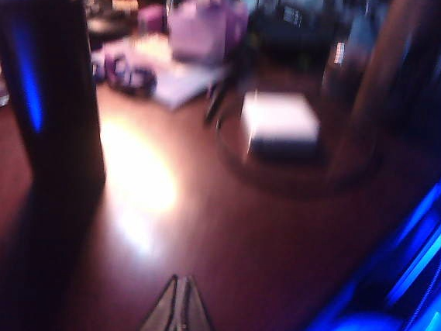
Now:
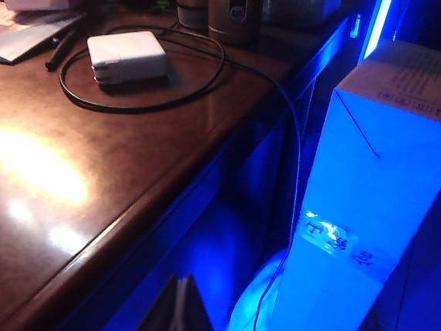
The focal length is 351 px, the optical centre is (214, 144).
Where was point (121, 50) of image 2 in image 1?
[277, 121]
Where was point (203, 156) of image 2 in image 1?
[358, 264]
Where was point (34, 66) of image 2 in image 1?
[191, 114]
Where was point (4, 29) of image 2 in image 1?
[164, 68]
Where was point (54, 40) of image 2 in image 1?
[208, 89]
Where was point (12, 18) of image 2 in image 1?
[170, 56]
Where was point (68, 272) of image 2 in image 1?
out of view
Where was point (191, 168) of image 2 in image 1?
[346, 276]
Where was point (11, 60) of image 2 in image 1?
[173, 105]
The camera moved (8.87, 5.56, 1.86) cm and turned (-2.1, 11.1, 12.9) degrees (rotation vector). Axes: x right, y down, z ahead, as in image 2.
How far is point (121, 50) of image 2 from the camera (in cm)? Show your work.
In image 1: (277, 121)
Lens distortion: small
With the camera's turn undone = (277, 121) rotated by (2.1, -11.1, -12.9) degrees = (201, 103)
Parallax in x = 201 - 121 = 80 px
Pixels from centre = 201 - 214 = -13 px
Depth = (focal length * move right - pixels from centre * move ahead) / parallax = (351 * 8.87 - (-13) * 1.86) / 80 = (3113.37 - (-24.18)) / 80 = 3137.55 / 80 = 39.2 cm
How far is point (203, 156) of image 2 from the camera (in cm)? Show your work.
In image 1: (358, 264)
Lens distortion: small
With the camera's turn undone = (358, 264) rotated by (2.1, -11.1, -12.9) degrees = (303, 218)
Parallax in x = 303 - 203 = 100 px
Pixels from centre = 303 - 214 = 89 px
Depth = (focal length * move right - pixels from centre * move ahead) / parallax = (351 * 8.87 - 89 * 1.86) / 100 = (3113.37 - 165.54) / 100 = 2947.83 / 100 = 29.5 cm
